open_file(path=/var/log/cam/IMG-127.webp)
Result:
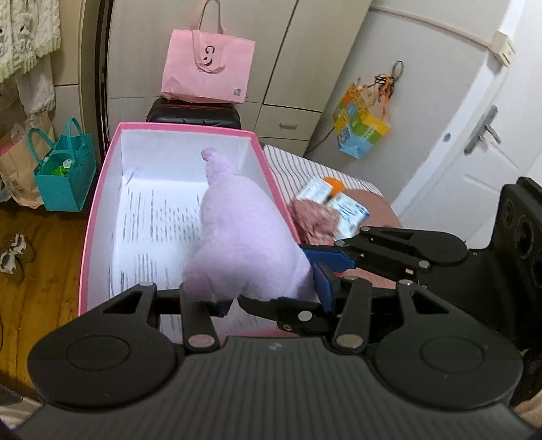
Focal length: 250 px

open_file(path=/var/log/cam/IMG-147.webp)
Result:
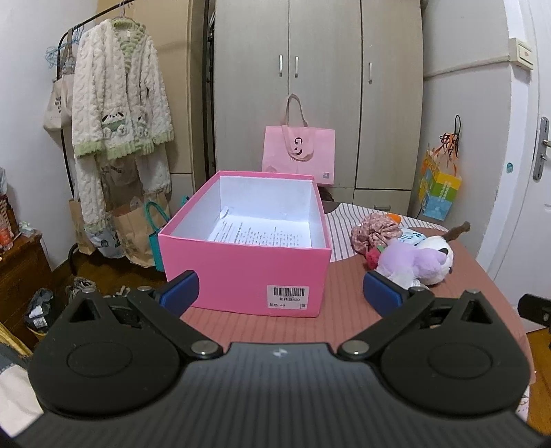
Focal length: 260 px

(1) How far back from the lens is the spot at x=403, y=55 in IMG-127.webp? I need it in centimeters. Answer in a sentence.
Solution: The spot at x=403, y=55 in IMG-127.webp lies at roughly 74.7 cm from the camera.
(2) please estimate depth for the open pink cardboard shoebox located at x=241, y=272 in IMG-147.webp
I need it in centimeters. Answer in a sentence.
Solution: The camera is separated from the open pink cardboard shoebox located at x=241, y=272 in IMG-147.webp by 28.6 cm.
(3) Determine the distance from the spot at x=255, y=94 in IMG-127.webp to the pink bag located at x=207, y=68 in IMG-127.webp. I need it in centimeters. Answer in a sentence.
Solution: The estimated distance from the pink bag located at x=207, y=68 in IMG-127.webp to the spot at x=255, y=94 in IMG-127.webp is 31.7 cm.
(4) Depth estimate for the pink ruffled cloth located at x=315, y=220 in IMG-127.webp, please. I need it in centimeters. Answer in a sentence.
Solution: The estimated depth of the pink ruffled cloth located at x=315, y=220 in IMG-127.webp from the camera is 35.7 cm.
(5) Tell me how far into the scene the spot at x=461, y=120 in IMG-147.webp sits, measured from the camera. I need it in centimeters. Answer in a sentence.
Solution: The camera depth at the spot at x=461, y=120 in IMG-147.webp is 79.3 cm.
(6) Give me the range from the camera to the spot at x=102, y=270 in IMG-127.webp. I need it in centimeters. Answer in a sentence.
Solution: The distance between the camera and the spot at x=102, y=270 in IMG-127.webp comes out to 20.6 cm.
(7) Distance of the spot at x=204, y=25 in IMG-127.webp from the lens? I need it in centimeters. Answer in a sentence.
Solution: The spot at x=204, y=25 in IMG-127.webp lies at roughly 72.4 cm from the camera.
